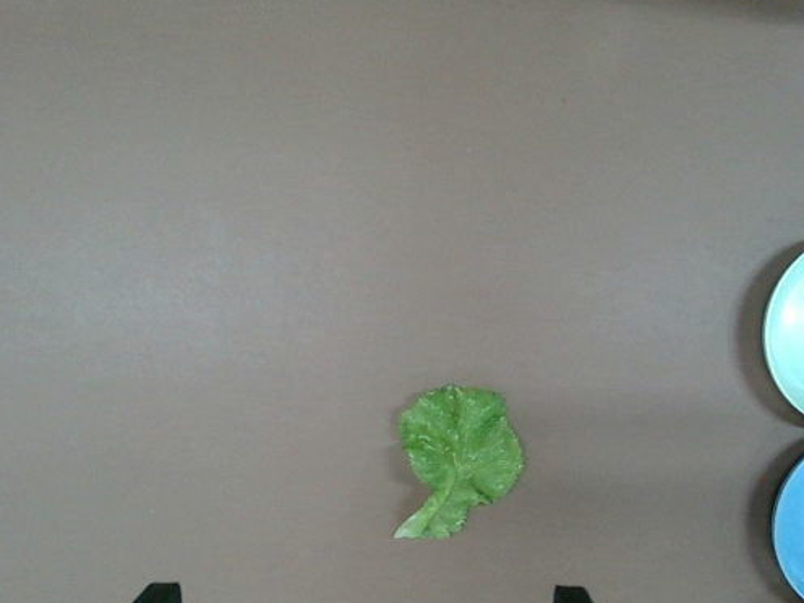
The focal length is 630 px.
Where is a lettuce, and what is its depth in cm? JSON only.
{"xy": [459, 456], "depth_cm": 61.8}
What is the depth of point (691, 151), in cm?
62.6
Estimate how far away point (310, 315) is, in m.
0.62
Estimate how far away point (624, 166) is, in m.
0.62
